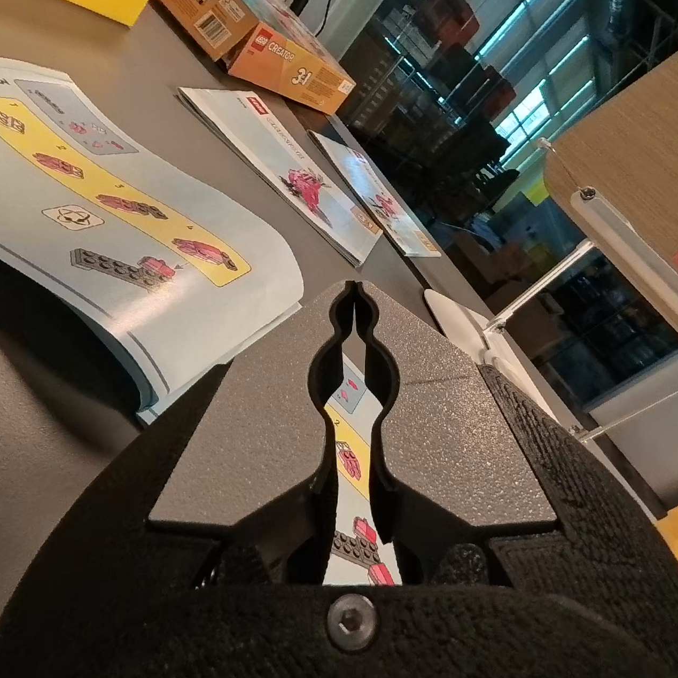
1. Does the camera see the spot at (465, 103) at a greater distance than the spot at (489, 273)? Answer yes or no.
Yes
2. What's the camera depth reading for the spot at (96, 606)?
The depth is 5.8 centimetres.
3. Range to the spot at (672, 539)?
Roughly 30.9 centimetres.
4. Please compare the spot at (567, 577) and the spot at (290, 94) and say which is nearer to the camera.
The spot at (567, 577).
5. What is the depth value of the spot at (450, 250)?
Approximately 306.4 centimetres.
